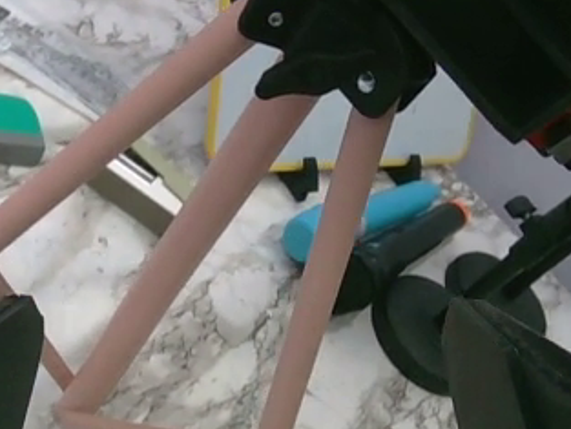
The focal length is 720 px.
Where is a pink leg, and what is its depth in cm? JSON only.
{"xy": [269, 125], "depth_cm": 23.6}
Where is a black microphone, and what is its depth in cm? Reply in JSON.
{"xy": [389, 252], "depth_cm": 58.9}
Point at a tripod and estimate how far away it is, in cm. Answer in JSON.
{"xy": [296, 6], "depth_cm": 19.7}
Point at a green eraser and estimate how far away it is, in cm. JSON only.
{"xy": [8, 134], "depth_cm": 49.0}
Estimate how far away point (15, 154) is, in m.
0.50
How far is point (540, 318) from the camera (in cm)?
69.1
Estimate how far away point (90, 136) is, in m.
0.23
